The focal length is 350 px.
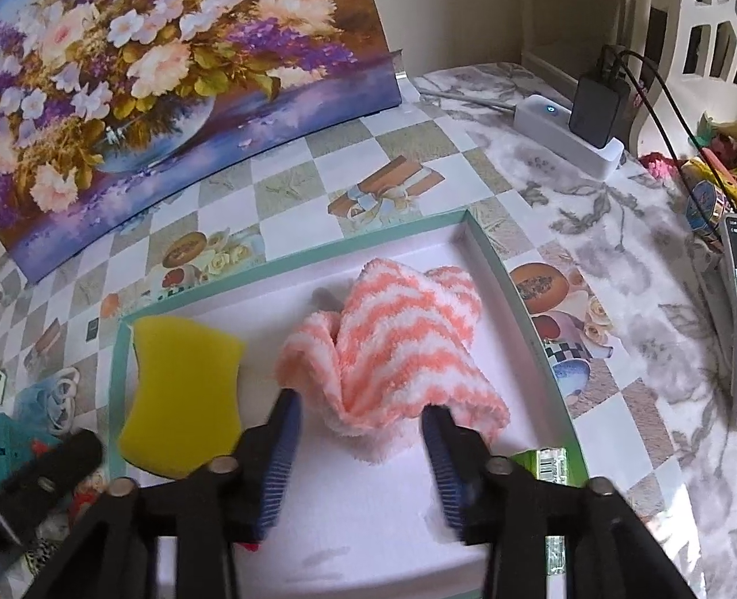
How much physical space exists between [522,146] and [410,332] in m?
0.272

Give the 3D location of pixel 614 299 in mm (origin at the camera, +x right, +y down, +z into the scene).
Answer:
(180, -1, 213)

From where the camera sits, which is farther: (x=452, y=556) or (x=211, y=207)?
(x=211, y=207)

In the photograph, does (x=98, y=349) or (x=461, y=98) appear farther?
(x=461, y=98)

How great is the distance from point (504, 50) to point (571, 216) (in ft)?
1.156

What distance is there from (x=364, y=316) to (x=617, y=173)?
1.012 feet

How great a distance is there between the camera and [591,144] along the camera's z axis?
25.8 cm

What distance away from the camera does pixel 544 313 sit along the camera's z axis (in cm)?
21.9

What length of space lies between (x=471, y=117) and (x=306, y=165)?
0.185 m

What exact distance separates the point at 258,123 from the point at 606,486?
0.406 meters

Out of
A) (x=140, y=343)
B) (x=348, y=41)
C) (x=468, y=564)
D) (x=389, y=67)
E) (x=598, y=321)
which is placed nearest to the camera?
(x=468, y=564)

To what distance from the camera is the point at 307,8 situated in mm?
269

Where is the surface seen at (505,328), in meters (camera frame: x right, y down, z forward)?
(0.088, 0.018, 0.214)

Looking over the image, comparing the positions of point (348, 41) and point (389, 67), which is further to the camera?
point (389, 67)

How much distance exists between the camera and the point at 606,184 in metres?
0.266

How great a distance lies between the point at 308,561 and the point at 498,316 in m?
0.193

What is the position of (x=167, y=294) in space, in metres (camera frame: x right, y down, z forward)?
(-0.181, -0.005, 0.283)

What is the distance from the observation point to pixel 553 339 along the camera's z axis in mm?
209

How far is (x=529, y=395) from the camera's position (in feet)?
0.628

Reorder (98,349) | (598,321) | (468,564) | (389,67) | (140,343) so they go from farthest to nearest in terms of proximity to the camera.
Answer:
(389,67)
(98,349)
(598,321)
(140,343)
(468,564)

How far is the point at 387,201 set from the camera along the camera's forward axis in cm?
29.0

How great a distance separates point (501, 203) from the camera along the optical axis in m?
0.271

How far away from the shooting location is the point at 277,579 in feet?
0.518
